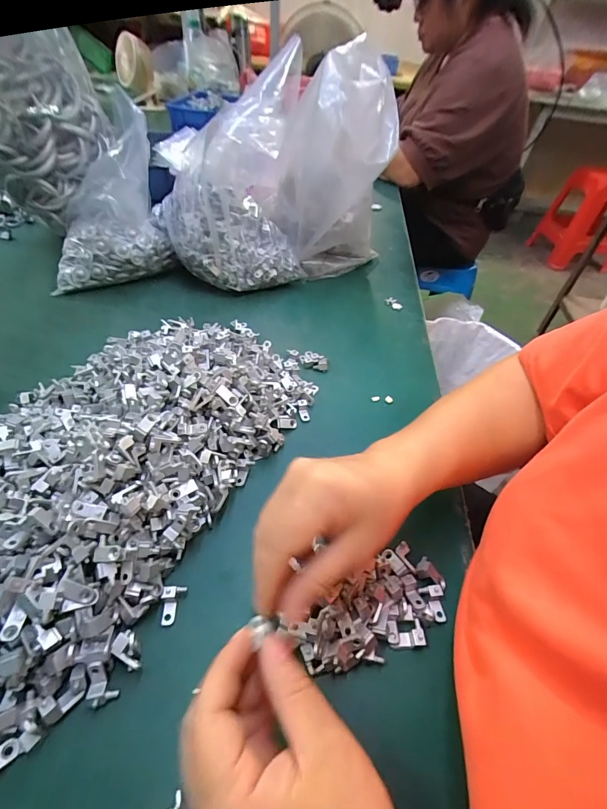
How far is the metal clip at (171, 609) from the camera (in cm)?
27.1
